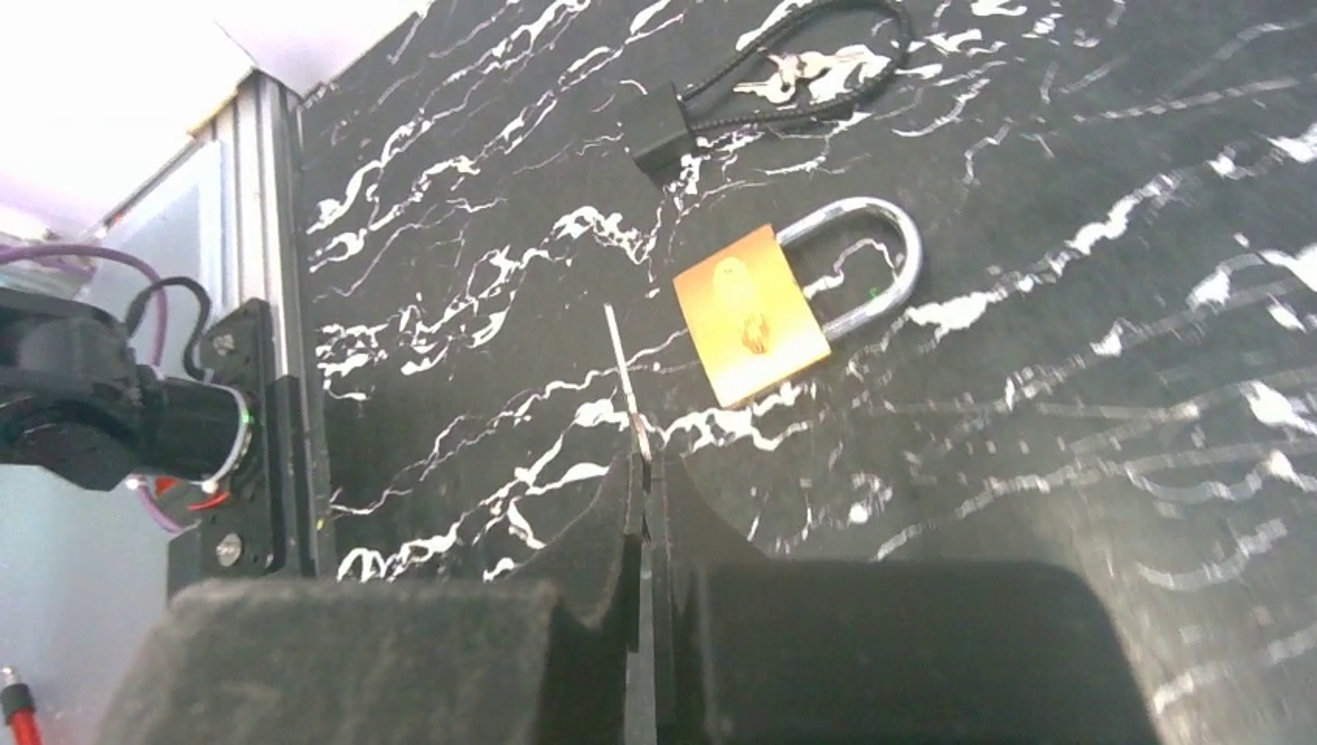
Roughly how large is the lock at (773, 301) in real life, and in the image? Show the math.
Actual span ≈ 9.9 cm
Endpoints: (696, 344), (915, 225)
Span in pixels = √((915 - 696)² + (344 - 225)²) = 249 px
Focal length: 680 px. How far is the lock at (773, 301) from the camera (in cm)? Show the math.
Depth = focal length · actual span / span in pixels = 680 · 9.9 / 249 = 27.0 cm
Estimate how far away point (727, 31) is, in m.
0.343
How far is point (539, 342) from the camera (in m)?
0.350
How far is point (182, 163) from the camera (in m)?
0.598
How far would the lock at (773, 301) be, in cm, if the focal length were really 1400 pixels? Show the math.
Depth = focal length · actual span / span in pixels = 1400 · 9.9 / 249 = 55.7 cm
